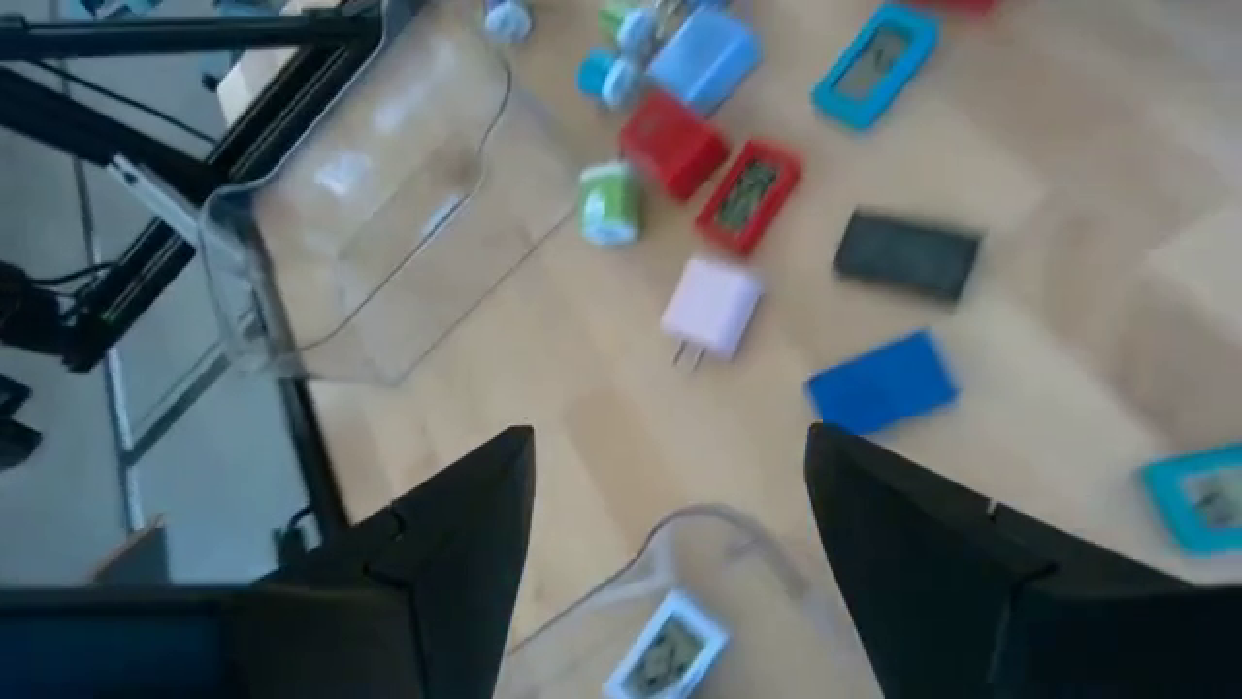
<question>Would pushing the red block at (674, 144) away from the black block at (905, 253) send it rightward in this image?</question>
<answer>no</answer>
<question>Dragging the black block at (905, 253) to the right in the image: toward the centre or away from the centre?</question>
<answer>away from the centre</answer>
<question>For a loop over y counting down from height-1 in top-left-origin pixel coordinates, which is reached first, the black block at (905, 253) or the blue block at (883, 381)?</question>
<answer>the blue block</answer>
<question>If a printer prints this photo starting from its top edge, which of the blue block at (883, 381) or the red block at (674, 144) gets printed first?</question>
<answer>the red block</answer>
